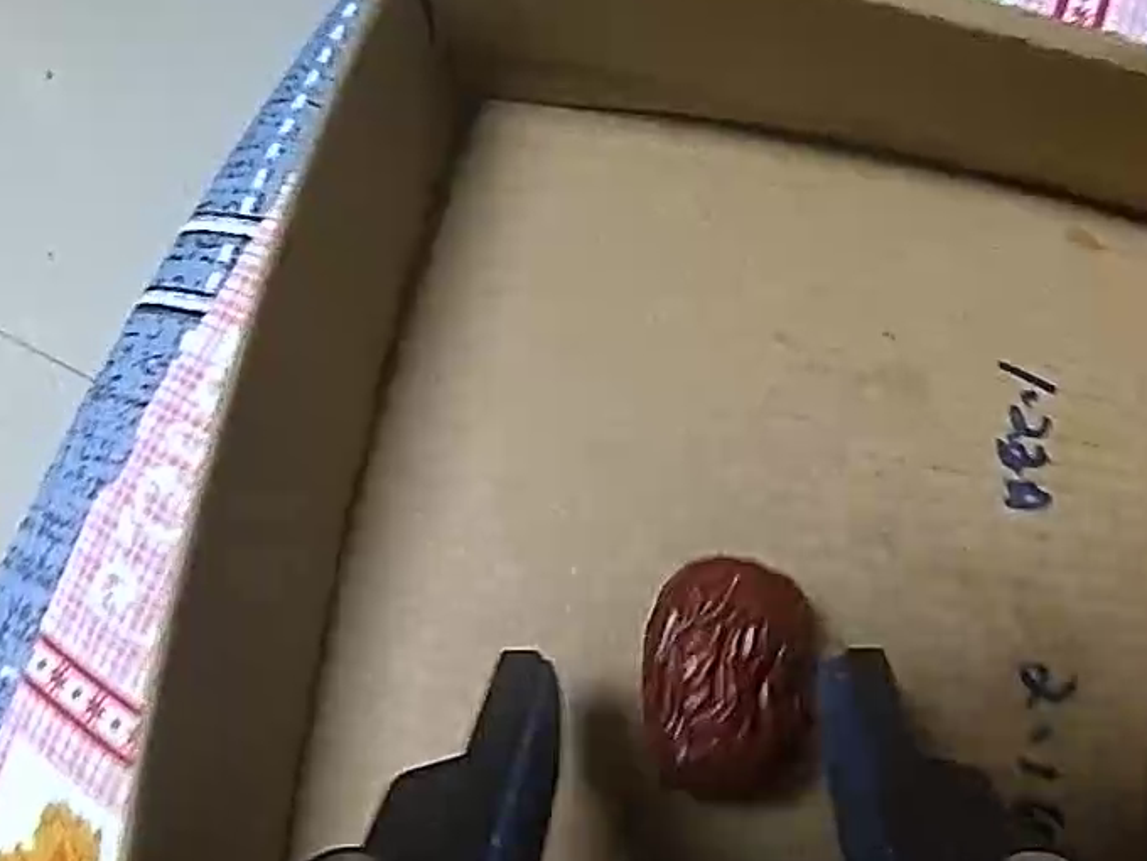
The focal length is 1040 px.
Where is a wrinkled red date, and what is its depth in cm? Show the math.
Position in the image: (724, 672)
Endpoints: (716, 802), (743, 557)
Span in pixels = √((743 − 716)² + (802 − 557)²) = 246 px
Physical span ≈ 3.2 cm
Distance = focal length × physical span ÷ span in pixels = 1040 × 3.2 ÷ 246 = 13.5 cm
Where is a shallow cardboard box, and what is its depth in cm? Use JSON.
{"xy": [910, 22], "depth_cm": 13.6}
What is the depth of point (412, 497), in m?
0.149
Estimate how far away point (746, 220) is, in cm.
16.3
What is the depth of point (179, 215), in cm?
103.6
